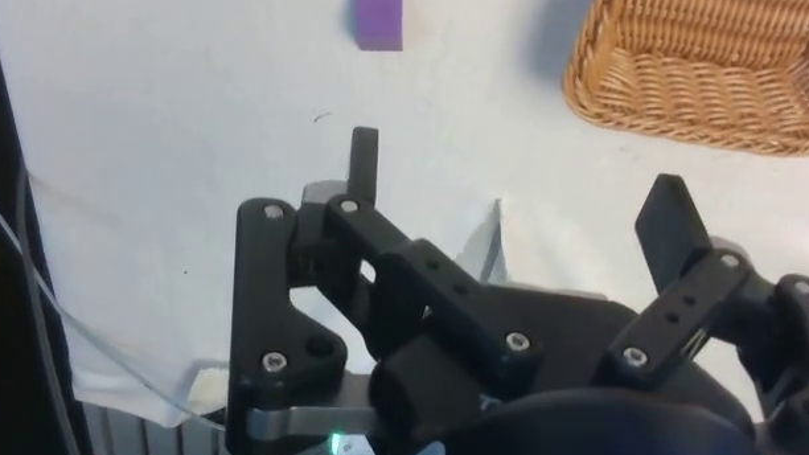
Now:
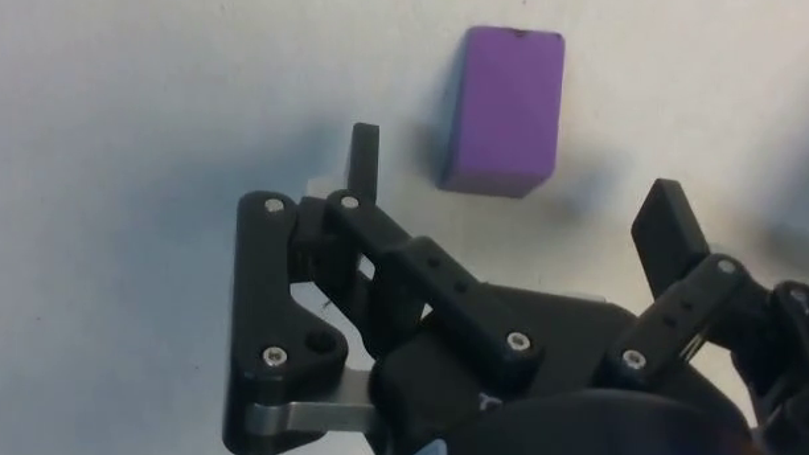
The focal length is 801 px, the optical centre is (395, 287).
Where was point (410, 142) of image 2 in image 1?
[341, 27]
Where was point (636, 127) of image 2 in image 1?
[450, 8]
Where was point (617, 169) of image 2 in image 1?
[448, 31]
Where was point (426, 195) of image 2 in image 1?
[355, 55]
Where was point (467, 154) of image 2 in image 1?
[362, 30]
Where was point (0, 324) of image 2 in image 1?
[151, 149]
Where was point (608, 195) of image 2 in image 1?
[447, 45]
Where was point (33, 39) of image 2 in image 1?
out of view
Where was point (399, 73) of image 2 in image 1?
out of view
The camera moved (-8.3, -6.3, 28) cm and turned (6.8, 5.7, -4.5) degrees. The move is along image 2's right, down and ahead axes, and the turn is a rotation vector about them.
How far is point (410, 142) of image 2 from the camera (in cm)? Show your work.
Match in image 1: (341, 27)
Lens distortion: small
Without the rotation = (341, 27) rotated by (-6.8, -5.7, 4.5) degrees = (280, 120)
Shift in x = 280 - 410 = -130 px
Pixels from centre = 280 - 395 = -115 px
Depth = (focal length * move right - pixels from centre * move ahead) / shift = (801 * (-8.3) - (-115) * 28) / (-130) = (-6648.3 - (-3220)) / (-130) = -3428.3 / (-130) = 26.4 cm
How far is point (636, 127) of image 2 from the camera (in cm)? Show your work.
Match in image 1: (450, 8)
Lens distortion: small
Without the rotation = (450, 8) rotated by (-6.8, -5.7, 4.5) degrees = (387, 113)
Shift in x = 387 - 636 = -249 px
Pixels from centre = 387 - 395 = -8 px
Depth = (focal length * move right - pixels from centre * move ahead) / shift = (801 * (-8.3) - (-8) * 28) / (-249) = (-6648.3 - (-224)) / (-249) = -6424.3 / (-249) = 25.8 cm
